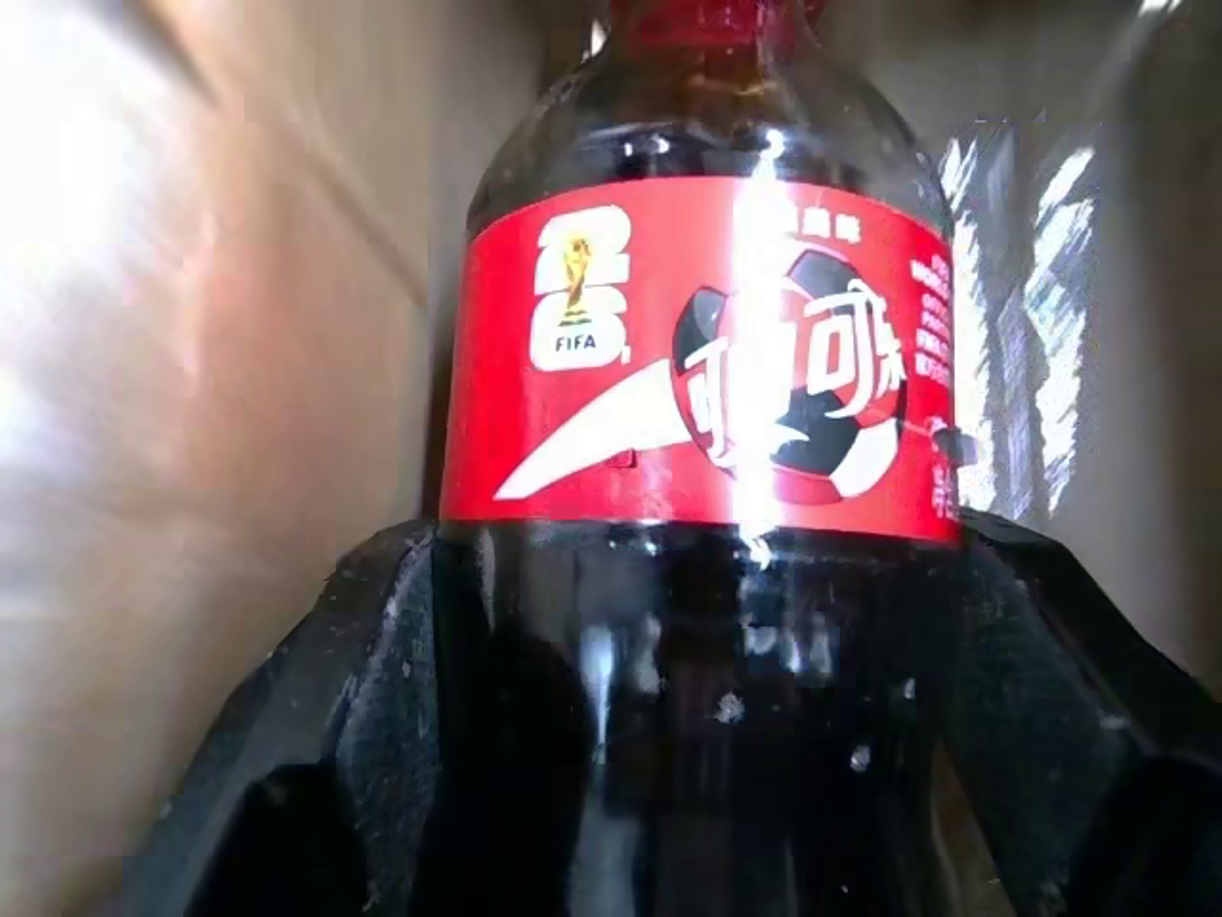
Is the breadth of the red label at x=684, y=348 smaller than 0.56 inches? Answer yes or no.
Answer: No.
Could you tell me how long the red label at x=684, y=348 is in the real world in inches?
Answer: I make the red label at x=684, y=348 about 2.1 inches.
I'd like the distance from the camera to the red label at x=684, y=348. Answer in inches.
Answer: The red label at x=684, y=348 sits about 2.7 inches away.
